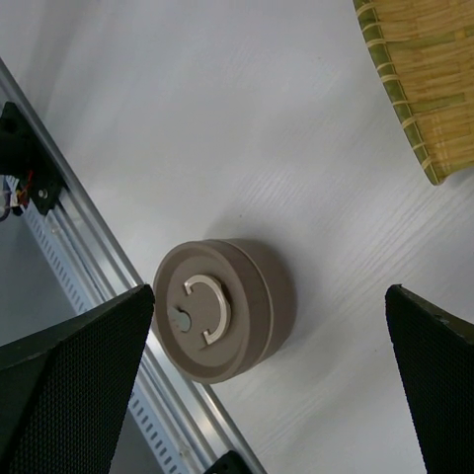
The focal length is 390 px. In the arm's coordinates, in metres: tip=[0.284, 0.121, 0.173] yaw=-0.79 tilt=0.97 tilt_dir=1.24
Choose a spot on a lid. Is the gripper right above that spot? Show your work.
Lid: at (213, 313)
Where the gripper would land: (389, 260)
Offset right in the image ≈ -0.118 m
Offset up in the image ≈ -0.044 m
Image right, in the arm's axes = (cos(yaw), sin(yaw)) = (cos(-0.79), sin(-0.79)) = (0.704, -0.710)
Image up, in the arm's axes = (-sin(yaw), cos(yaw)) = (0.710, 0.704)
Move = offset right × image right + offset up × image up = -0.118 × (0.704, -0.710) + (-0.044) × (0.710, 0.704) = (-0.114, 0.053) m
Goal = tip + move = (0.284, 0.121) + (-0.114, 0.053) = (0.170, 0.174) m
Distance to move = √((-0.114)² + 0.053²) = 0.126 m
Lined up (within 0.02 m)? 0.126 ≥ 0.02, so no
